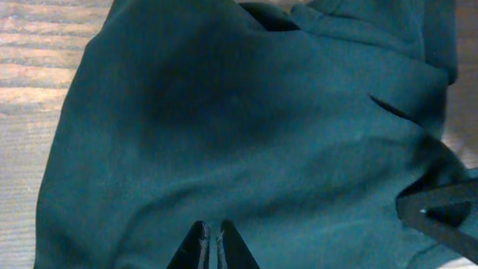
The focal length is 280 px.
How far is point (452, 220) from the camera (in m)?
0.148
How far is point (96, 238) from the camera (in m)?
0.195
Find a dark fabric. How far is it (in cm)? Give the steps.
Pixel: (252, 116)
Edges: (54, 136), (440, 136)
Apparent size = 440 − 54 = 386 px
True size ≈ 29.4 cm
Depth = focal length × true size ÷ apparent size = 280 × 29.4 ÷ 386 = 21.3 cm
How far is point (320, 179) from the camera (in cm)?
20.9
